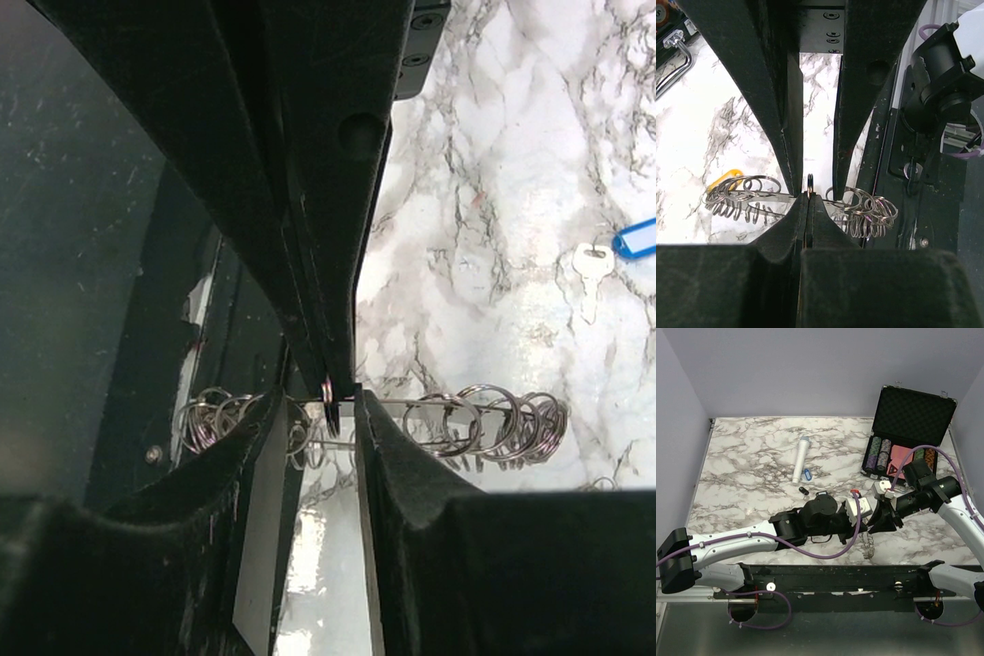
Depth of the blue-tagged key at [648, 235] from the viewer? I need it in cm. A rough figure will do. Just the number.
34
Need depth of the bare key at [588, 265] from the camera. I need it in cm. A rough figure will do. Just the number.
35
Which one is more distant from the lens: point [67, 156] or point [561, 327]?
point [67, 156]
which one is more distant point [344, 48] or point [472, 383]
point [472, 383]
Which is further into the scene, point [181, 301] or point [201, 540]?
point [181, 301]
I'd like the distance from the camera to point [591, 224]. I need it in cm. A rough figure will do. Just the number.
35
